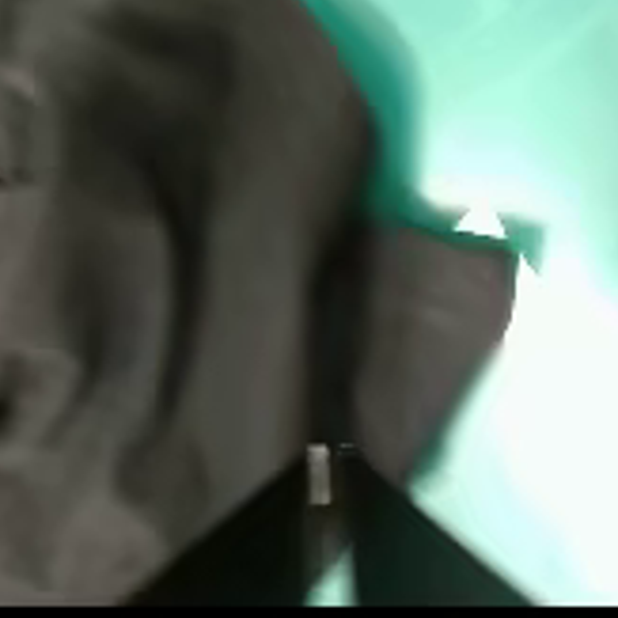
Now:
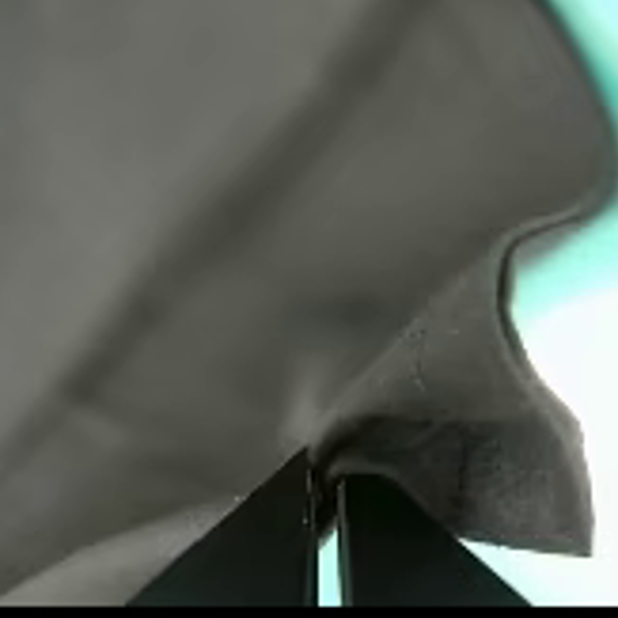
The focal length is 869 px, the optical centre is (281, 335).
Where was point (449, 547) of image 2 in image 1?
on the gripper
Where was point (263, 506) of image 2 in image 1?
on the gripper
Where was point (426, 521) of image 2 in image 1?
on the gripper
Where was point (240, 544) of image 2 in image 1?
on the gripper
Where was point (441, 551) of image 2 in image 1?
on the gripper
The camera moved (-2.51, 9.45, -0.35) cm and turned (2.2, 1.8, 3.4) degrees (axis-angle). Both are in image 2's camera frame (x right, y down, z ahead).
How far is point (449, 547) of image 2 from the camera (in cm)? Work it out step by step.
Same point in image 1: it moves with the camera, so can't triangulate
Depth ≈ 11.9 cm
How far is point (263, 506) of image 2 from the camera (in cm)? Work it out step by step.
Same point in image 1: it moves with the camera, so can't triangulate
Depth ≈ 13.4 cm
